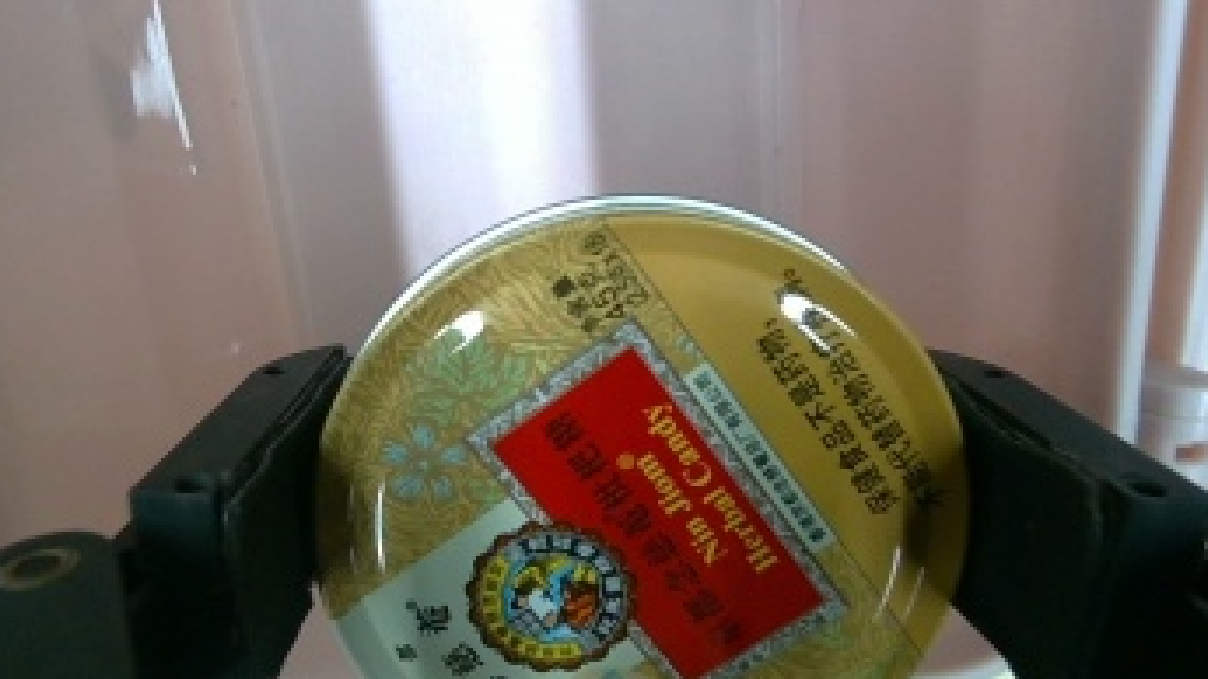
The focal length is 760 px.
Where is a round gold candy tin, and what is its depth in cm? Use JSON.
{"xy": [642, 474], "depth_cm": 6.7}
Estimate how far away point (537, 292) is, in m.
0.06
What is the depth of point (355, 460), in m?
0.07
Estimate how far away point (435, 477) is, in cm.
6.8
